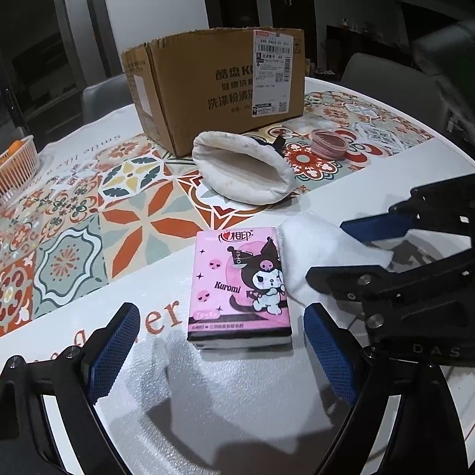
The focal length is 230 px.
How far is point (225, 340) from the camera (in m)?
0.106
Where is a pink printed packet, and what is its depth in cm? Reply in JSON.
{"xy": [239, 308], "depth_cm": 10.9}
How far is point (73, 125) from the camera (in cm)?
235.4
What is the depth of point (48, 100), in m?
2.086
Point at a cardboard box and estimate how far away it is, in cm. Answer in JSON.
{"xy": [191, 84], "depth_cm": 20.3}
